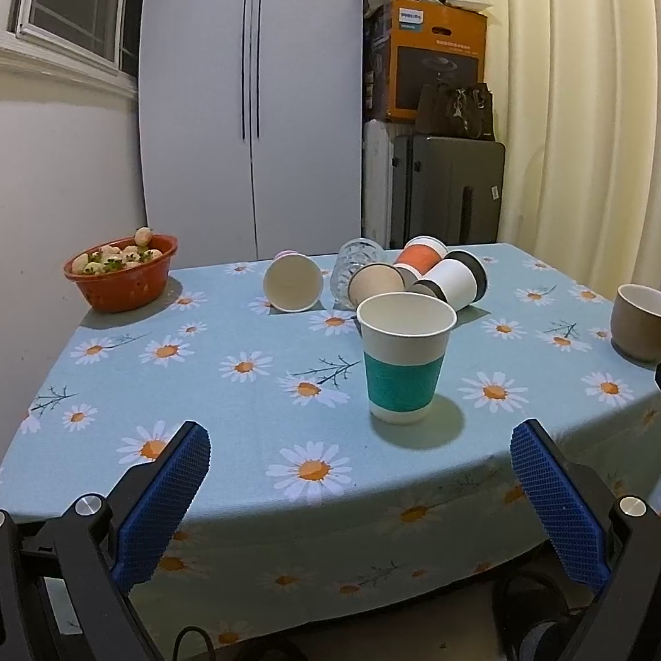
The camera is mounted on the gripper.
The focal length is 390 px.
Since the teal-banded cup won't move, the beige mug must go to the left in the image to meet it.
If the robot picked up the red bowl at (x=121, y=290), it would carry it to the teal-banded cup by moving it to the right in the frame.
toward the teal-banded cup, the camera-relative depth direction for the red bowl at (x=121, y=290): closer
